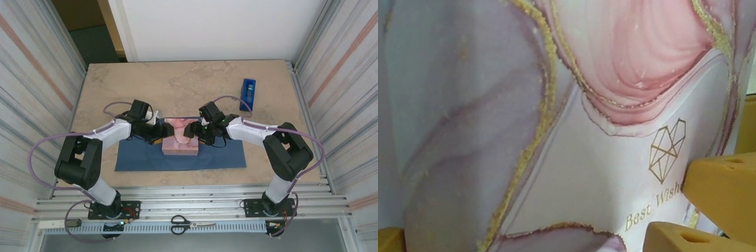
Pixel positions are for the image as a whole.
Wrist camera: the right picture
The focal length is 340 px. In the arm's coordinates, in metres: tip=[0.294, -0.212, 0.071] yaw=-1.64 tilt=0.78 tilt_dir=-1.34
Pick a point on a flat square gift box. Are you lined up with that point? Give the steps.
Flat square gift box: pixel (560, 126)
Where the gripper would land if lowered vertically: (524, 238)
Gap right in the image ≈ -0.007 m (as if seen from straight overhead; perspective puts the point's pixel right of the landing spot)
Gap up in the image ≈ 0.038 m
Image right, in the arm's axes = (cos(yaw), sin(yaw)) = (cos(-1.64), sin(-1.64)) = (-0.069, -0.998)
Image up, in the arm's axes = (-sin(yaw), cos(yaw)) = (0.998, -0.069)
Move = gap right × image right + gap up × image up = -0.007 × (-0.069, -0.998) + 0.038 × (0.998, -0.069) = (0.038, 0.004) m
Target = tip + move = (0.294, -0.212) + (0.038, 0.004) = (0.332, -0.208) m
Distance to move = √(0.038² + 0.004²) = 0.038 m
Lined up (within 0.02 m)? 0.038 ≥ 0.02, so no
